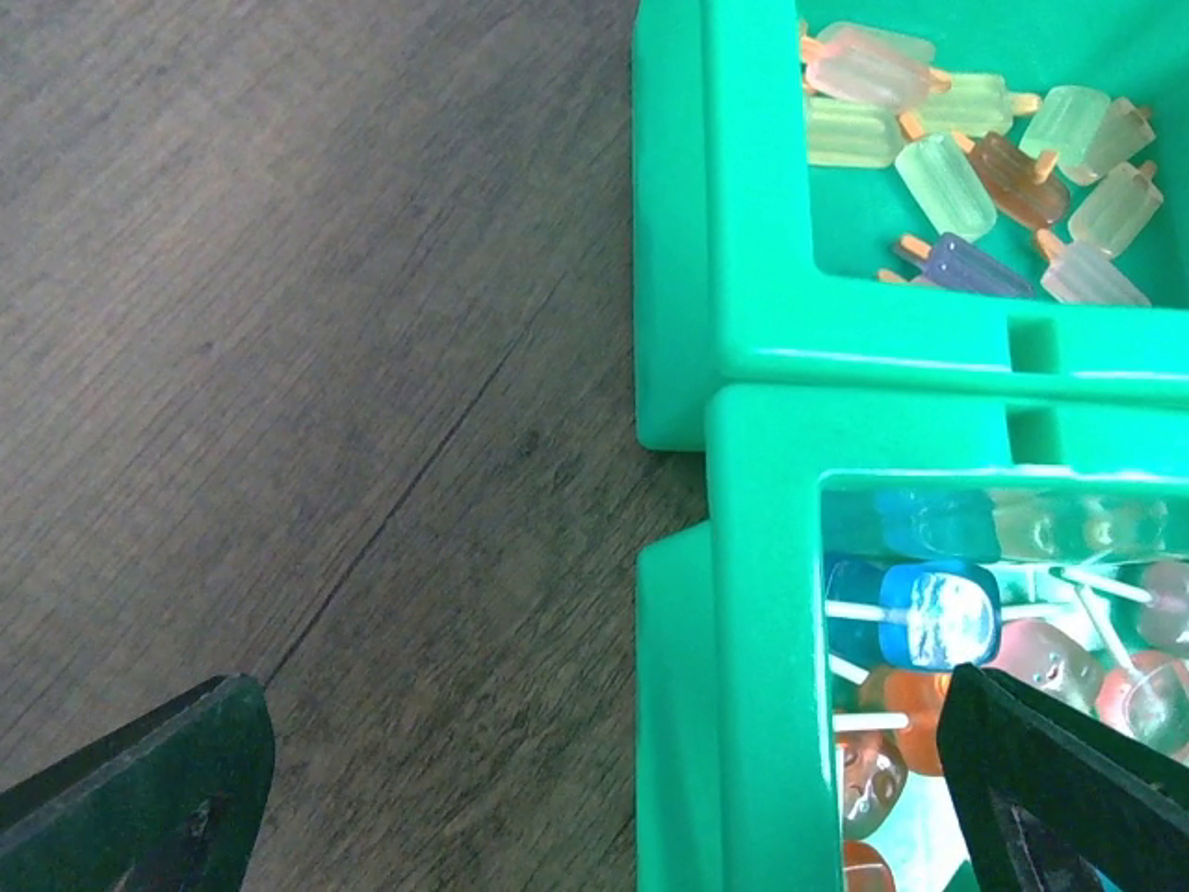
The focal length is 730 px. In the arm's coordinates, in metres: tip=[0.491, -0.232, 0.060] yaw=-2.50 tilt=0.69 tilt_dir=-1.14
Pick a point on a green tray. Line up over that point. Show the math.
Green tray: pixel (736, 807)
Spot straight below the gripper: (566, 691)
Offset right in the image ~ 0.006 m
Offset up in the image ~ -0.005 m
Image right, in the arm's axes = (cos(yaw), sin(yaw)) = (cos(-2.50), sin(-2.50)) = (-0.801, -0.598)
Image up, in the arm's axes = (-sin(yaw), cos(yaw)) = (0.598, -0.801)
Move = offset right * image right + offset up * image up = 0.006 * (-0.801, -0.598) + (-0.005) * (0.598, -0.801) = (-0.008, 0.000) m
Goal = tip + move = (0.491, -0.232) + (-0.008, 0.000) = (0.483, -0.232) m
Distance to move = sqrt((-0.008)**2 + 0.000**2) = 0.008 m
Lined up before moving (within 0.02 m)? 0.008 < 0.02, so yes
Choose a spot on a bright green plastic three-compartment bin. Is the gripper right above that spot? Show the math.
Bright green plastic three-compartment bin: pixel (762, 249)
Spot straight below the gripper: (566, 691)
Offset right in the image ~ 0.011 m
Offset up in the image ~ 0.048 m
Image right, in the arm's axes = (cos(yaw), sin(yaw)) = (cos(-2.50), sin(-2.50)) = (-0.801, -0.598)
Image up, in the arm's axes = (-sin(yaw), cos(yaw)) = (0.598, -0.801)
Move = offset right * image right + offset up * image up = 0.011 * (-0.801, -0.598) + 0.048 * (0.598, -0.801) = (0.020, -0.045) m
Goal = tip + move = (0.491, -0.232) + (0.020, -0.045) = (0.511, -0.277) m
Distance to move = sqrt(0.020**2 + (-0.045)**2) = 0.049 m
Lined up (within 0.02 m)? 0.049 >= 0.02, so no
